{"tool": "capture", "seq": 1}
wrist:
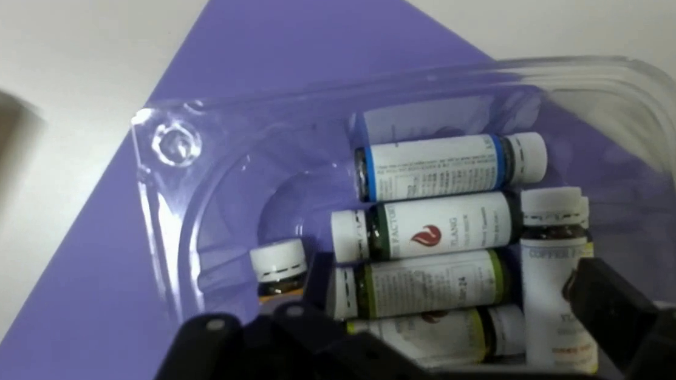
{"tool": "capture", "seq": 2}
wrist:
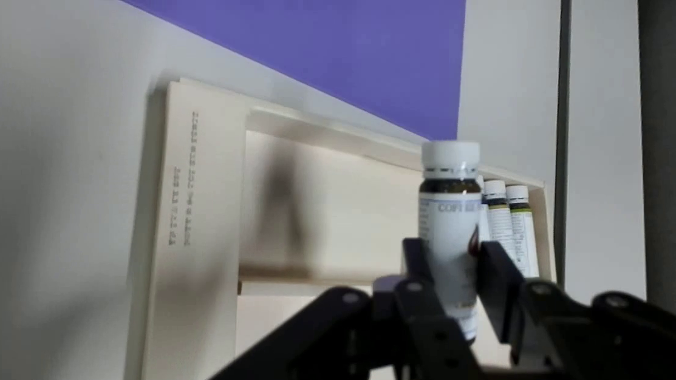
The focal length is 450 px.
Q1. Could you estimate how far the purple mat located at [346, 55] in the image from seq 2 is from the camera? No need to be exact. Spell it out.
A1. Thirty centimetres

